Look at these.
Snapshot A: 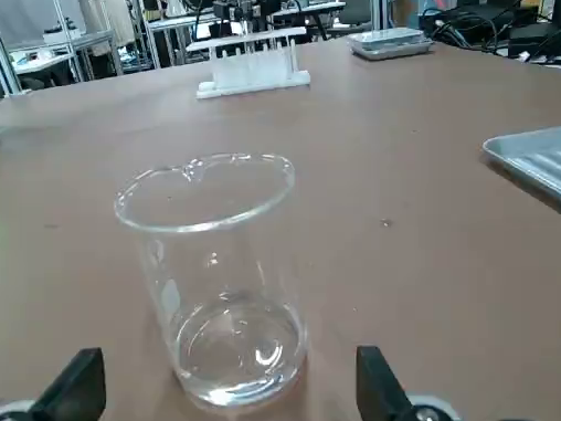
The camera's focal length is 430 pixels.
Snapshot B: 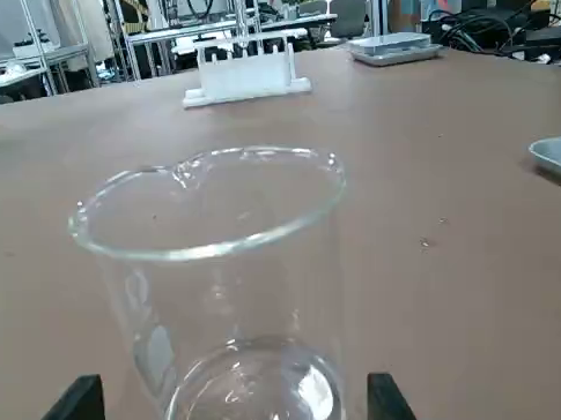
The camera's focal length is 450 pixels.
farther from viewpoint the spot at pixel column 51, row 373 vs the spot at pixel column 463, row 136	the spot at pixel column 463, row 136
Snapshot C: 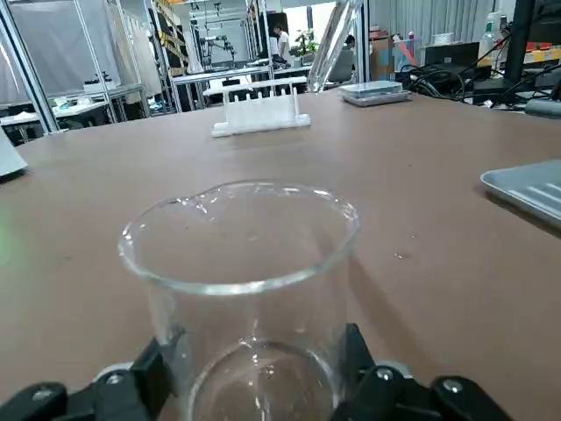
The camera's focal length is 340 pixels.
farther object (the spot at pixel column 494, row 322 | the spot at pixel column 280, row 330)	the spot at pixel column 494, row 322
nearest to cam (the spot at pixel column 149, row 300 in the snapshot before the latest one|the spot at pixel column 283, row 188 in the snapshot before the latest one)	the spot at pixel column 149, row 300 in the snapshot before the latest one
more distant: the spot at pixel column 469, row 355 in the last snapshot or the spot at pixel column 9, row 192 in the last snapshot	the spot at pixel column 9, row 192 in the last snapshot
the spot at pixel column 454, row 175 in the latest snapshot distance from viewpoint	0.384 metres
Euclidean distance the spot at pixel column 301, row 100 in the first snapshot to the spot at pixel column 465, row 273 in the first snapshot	0.499 metres
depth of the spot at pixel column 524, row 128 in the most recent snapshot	0.525 metres
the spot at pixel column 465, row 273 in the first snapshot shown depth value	0.263 metres
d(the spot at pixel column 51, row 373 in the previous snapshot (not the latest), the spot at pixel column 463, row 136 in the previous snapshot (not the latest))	0.403 metres
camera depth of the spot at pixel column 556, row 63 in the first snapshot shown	0.733 metres
